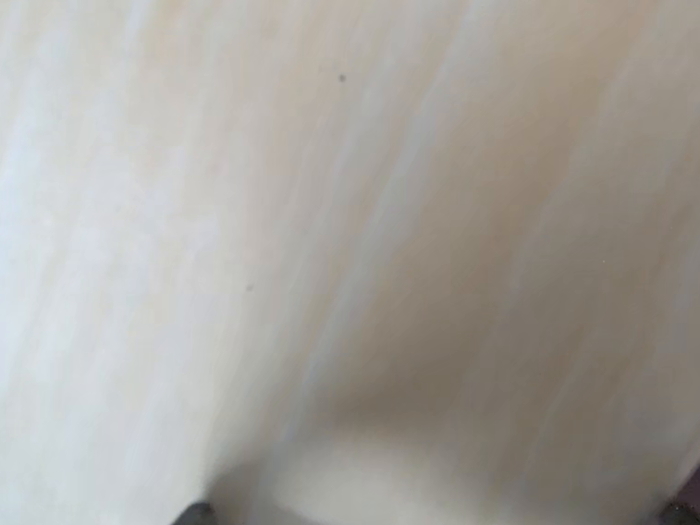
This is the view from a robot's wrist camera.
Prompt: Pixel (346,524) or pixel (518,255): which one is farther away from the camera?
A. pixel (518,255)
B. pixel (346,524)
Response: B. pixel (346,524)

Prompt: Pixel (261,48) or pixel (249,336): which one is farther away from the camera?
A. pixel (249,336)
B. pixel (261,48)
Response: A. pixel (249,336)

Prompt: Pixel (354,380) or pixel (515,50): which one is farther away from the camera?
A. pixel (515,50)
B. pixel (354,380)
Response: B. pixel (354,380)

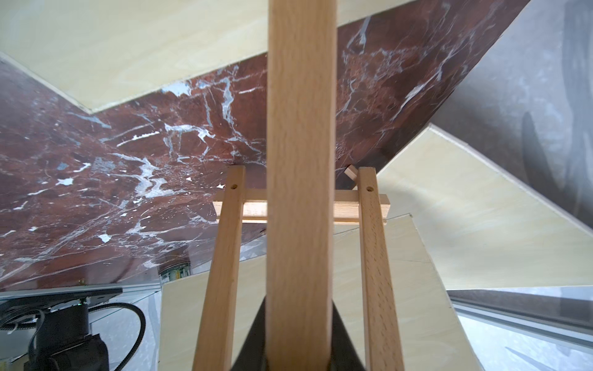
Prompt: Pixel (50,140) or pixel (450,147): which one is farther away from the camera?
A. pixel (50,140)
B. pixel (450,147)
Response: B. pixel (450,147)

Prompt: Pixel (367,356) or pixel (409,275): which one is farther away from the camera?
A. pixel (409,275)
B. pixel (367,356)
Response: A. pixel (409,275)

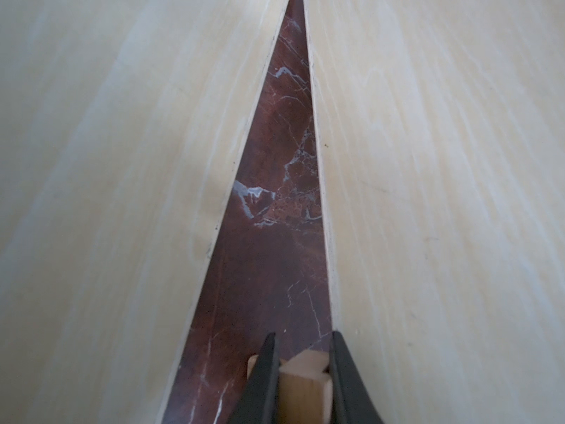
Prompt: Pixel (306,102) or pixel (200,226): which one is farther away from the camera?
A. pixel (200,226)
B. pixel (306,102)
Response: B. pixel (306,102)

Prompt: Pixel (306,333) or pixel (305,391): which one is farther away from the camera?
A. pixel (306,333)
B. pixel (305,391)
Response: A. pixel (306,333)

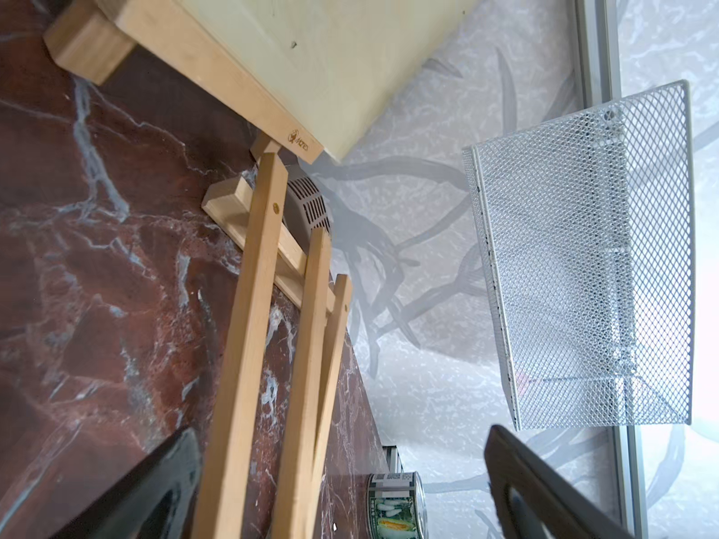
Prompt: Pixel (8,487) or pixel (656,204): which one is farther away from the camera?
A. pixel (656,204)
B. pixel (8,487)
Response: A. pixel (656,204)

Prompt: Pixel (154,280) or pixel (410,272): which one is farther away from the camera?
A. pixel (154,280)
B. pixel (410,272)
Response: B. pixel (410,272)

